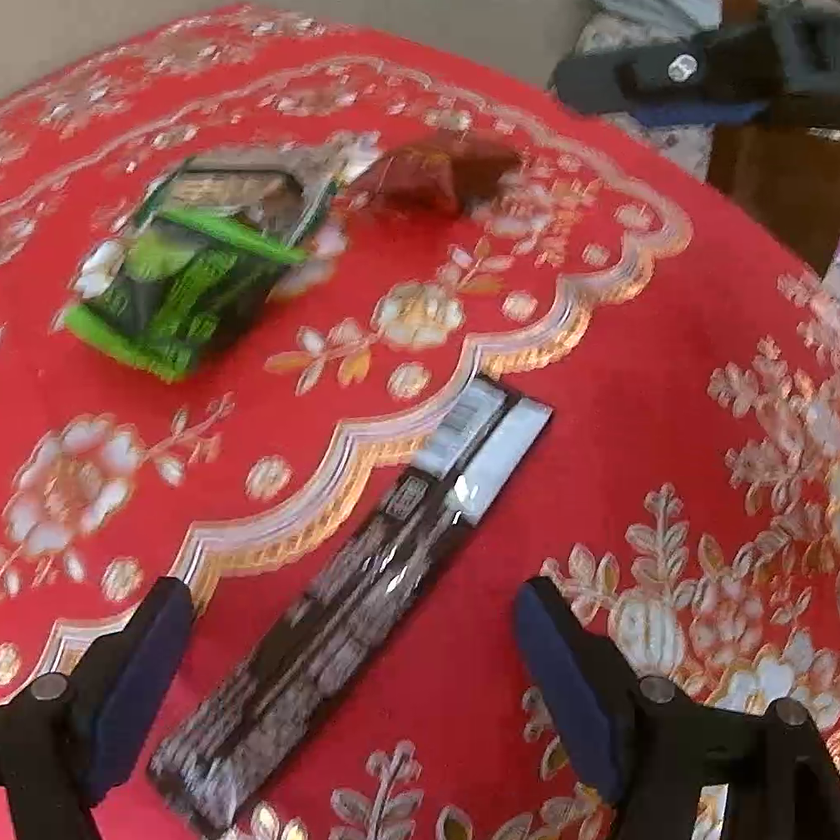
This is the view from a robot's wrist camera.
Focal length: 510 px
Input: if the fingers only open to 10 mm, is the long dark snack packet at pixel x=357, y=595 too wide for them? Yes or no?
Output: Yes.
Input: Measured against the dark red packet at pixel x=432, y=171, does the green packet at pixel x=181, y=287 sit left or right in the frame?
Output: Left.
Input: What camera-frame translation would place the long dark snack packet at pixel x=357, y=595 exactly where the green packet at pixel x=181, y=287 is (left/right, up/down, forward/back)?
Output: Left 53 mm; up 84 mm; forward 28 mm.
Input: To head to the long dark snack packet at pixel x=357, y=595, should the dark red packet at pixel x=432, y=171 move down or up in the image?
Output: Down.
